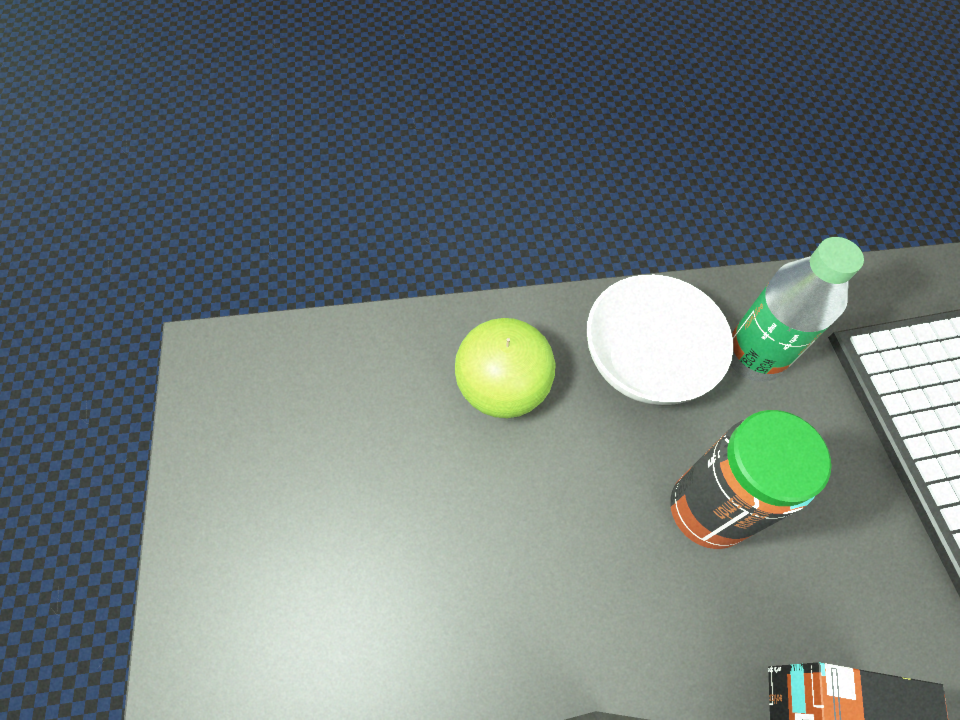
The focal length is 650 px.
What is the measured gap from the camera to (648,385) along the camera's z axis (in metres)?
0.550

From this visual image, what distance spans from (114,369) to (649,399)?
1362 millimetres

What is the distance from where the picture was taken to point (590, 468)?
1.709 ft

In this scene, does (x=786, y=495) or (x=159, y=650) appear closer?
(x=786, y=495)

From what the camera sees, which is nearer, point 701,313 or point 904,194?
point 701,313

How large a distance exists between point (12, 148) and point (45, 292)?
0.510 meters

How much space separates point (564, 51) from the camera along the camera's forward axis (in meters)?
1.981

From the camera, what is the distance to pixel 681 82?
1929mm

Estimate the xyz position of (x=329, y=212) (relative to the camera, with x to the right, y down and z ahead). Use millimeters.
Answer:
(-389, -381, 1684)

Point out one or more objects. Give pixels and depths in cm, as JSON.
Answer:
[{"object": "bowl", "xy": [659, 339], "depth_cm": 57.1}]

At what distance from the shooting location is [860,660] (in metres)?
0.461

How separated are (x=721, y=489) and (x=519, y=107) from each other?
1668 mm

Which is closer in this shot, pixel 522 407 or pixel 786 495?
pixel 786 495

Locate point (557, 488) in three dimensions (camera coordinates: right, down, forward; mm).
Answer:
(61, 101, 513)

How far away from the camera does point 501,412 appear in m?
0.499

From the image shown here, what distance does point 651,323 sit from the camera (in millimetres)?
575

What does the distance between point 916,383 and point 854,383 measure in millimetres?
46

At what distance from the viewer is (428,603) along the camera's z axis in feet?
1.550
